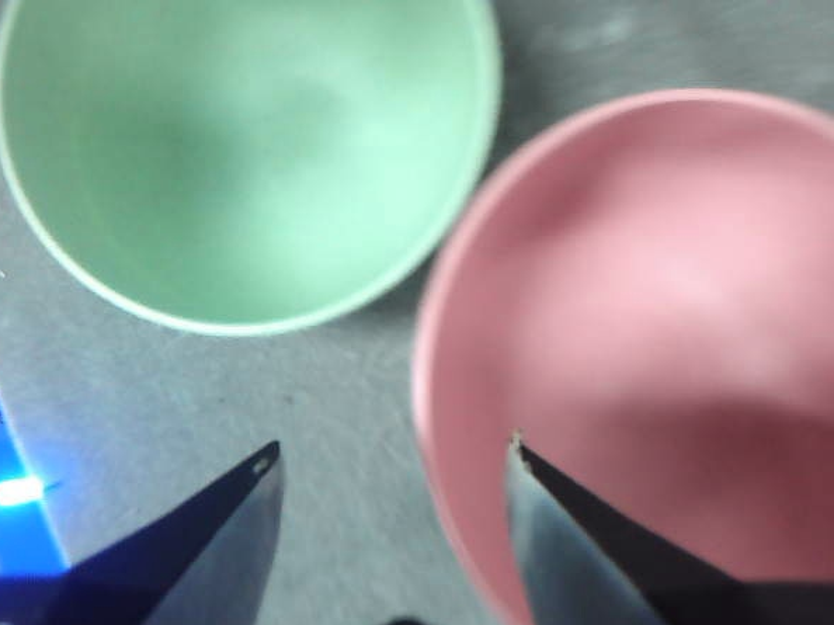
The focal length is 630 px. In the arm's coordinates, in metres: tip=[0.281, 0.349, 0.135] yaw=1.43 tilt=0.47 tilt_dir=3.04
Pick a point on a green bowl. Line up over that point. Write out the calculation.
Green bowl: pixel (239, 139)
Where the gripper would land: (397, 430)
Gap right in the image ≈ -0.063 m
Gap up in the image ≈ 0.112 m
Image right, in the arm's axes = (cos(yaw), sin(yaw)) = (cos(1.43), sin(1.43)) = (0.140, 0.990)
Image up, in the arm's axes = (-sin(yaw), cos(yaw)) = (-0.990, 0.140)
Move = gap right · image right + gap up · image up = -0.063 · (0.140, 0.990) + 0.112 · (-0.990, 0.140) = (-0.120, -0.047) m
Target = tip + move = (0.281, 0.349) + (-0.120, -0.047) = (0.161, 0.302) m
Length of the move = √((-0.120)² + (-0.047)²) = 0.129 m
Lined up before the move (within 0.02 m)? 0.129 ≥ 0.02, so no
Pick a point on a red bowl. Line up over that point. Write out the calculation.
Red bowl: pixel (650, 323)
Where the gripper would land: (397, 430)
Gap right in the image ≈ 0.091 m
Gap up in the image ≈ 0.041 m
Image right, in the arm's axes = (cos(yaw), sin(yaw)) = (cos(1.43), sin(1.43)) = (0.140, 0.990)
Image up, in the arm's axes = (-sin(yaw), cos(yaw)) = (-0.990, 0.140)
Move = gap right · image right + gap up · image up = 0.091 · (0.140, 0.990) + 0.041 · (-0.990, 0.140) = (-0.028, 0.096) m
Target = tip + move = (0.281, 0.349) + (-0.028, 0.096) = (0.253, 0.445) m
Length of the move = √((-0.028)² + 0.096²) = 0.100 m
Lined up before the move (within 0.02 m)? 0.100 ≥ 0.02, so no
